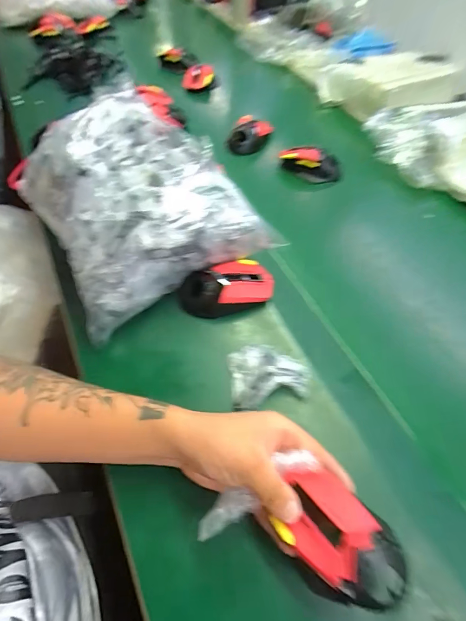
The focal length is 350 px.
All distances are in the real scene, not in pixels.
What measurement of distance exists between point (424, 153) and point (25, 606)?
797 millimetres

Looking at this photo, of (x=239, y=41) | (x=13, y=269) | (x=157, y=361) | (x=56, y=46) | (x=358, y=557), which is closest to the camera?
(x=358, y=557)

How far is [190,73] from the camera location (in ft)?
2.696

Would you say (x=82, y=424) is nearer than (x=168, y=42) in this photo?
Yes

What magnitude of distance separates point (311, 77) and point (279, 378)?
84.4 cm

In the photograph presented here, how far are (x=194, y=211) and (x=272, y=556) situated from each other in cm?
35.5

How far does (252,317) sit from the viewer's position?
0.459m

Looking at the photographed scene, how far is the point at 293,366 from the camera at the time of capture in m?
0.393

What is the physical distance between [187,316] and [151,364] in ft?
0.254

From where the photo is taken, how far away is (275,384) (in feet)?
1.251

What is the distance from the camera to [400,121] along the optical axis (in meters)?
0.639

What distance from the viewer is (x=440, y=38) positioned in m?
0.852

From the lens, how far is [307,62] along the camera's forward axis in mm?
879

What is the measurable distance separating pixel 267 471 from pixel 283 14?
1.112m

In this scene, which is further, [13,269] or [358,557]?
[13,269]

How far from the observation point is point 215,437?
0.964 feet

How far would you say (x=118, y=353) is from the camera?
434 mm

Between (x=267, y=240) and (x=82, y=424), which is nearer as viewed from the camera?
(x=82, y=424)

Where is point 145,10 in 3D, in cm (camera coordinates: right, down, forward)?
(-27.1, -93.3, 107.6)

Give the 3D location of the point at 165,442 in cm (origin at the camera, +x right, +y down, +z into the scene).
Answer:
(-5.9, 11.4, 30.3)

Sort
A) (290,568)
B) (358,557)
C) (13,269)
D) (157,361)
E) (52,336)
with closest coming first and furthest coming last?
(358,557)
(290,568)
(157,361)
(52,336)
(13,269)

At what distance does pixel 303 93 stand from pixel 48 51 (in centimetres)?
64.2

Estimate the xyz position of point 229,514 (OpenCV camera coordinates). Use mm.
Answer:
(-3, 171, 295)
